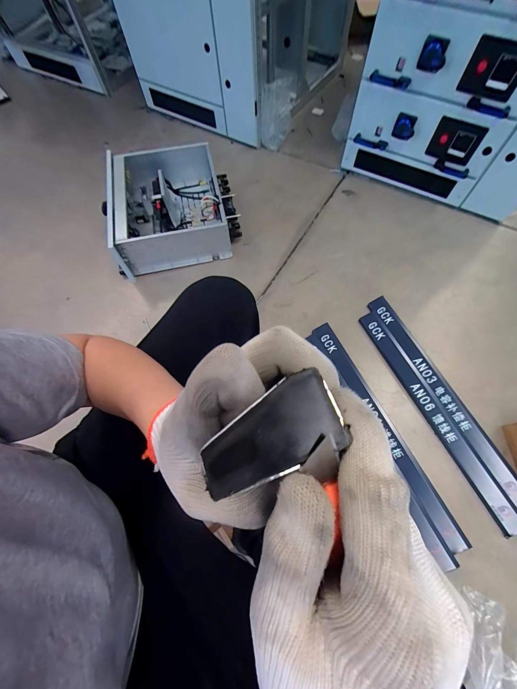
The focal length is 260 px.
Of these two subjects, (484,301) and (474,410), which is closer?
(474,410)

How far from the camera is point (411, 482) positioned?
764mm

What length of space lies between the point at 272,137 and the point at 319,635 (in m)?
1.91

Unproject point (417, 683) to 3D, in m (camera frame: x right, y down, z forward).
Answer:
(0.049, 0.104, 0.069)

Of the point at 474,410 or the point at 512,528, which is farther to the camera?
the point at 474,410

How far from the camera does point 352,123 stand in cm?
131.2

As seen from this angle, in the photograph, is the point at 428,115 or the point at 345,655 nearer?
the point at 345,655

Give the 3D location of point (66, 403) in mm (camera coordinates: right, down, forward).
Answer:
(-231, 75, 319)

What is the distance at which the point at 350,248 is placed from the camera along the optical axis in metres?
1.21

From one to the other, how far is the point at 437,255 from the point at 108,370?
140.8 cm

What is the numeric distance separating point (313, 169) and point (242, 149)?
41.0 cm

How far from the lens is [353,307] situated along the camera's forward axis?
1069mm

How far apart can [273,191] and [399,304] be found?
0.84m

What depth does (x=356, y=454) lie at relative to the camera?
0.10 m

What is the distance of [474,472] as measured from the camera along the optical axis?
2.567 ft

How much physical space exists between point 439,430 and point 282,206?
1.18m

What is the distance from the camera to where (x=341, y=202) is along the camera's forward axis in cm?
137.7

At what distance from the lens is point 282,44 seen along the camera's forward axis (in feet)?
5.32

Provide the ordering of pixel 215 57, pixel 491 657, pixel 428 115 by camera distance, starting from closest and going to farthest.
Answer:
pixel 491 657, pixel 428 115, pixel 215 57

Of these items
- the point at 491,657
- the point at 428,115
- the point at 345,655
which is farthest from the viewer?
the point at 428,115

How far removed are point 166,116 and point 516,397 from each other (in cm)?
216.8

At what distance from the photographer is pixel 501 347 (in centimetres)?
99.9

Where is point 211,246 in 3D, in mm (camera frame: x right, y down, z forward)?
(-192, -394, 1166)
